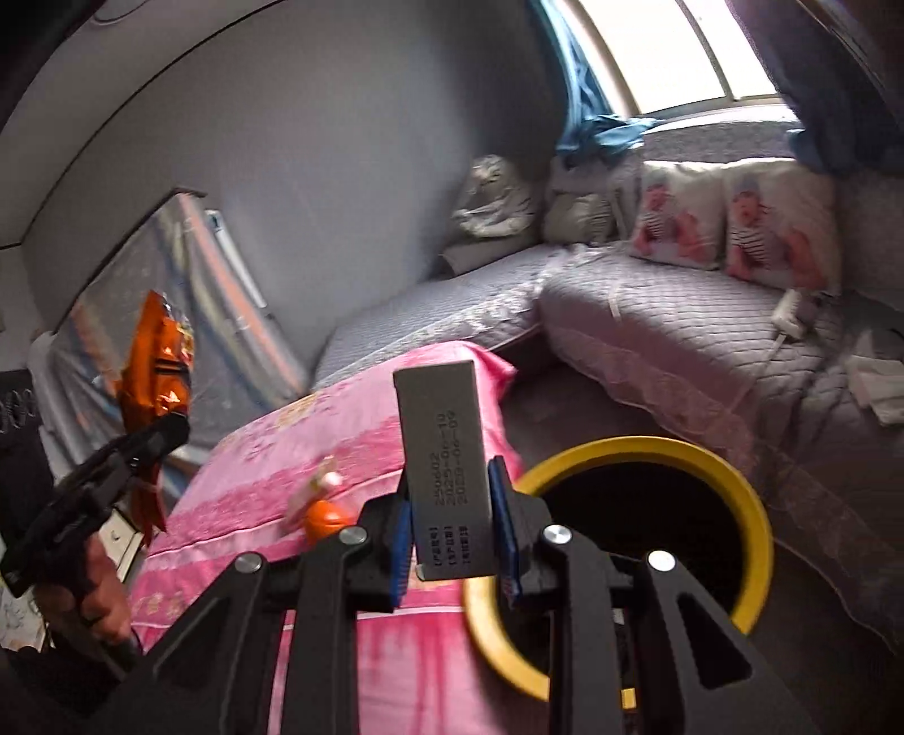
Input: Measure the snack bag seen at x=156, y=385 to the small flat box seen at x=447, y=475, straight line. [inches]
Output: 6 inches or so.
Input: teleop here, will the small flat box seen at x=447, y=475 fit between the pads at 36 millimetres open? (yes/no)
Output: Yes
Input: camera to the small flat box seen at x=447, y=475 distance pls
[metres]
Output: About 0.10 metres from the camera.
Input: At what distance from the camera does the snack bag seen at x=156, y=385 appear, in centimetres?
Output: I'd say 13 centimetres.
